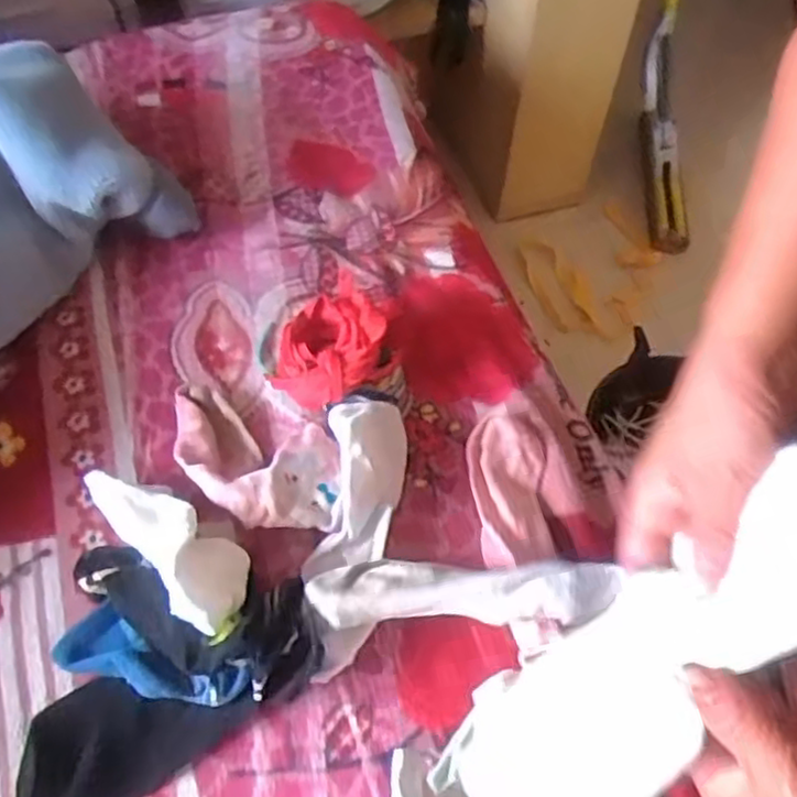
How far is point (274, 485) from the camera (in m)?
0.558
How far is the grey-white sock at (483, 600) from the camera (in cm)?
50.1
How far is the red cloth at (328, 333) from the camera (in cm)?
61.8
